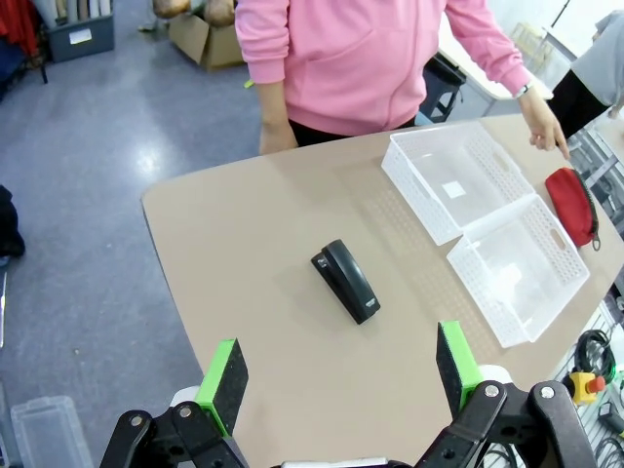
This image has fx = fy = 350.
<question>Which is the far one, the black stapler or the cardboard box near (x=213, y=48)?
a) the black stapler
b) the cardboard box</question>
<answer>b</answer>
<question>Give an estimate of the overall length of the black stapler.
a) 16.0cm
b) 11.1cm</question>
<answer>b</answer>
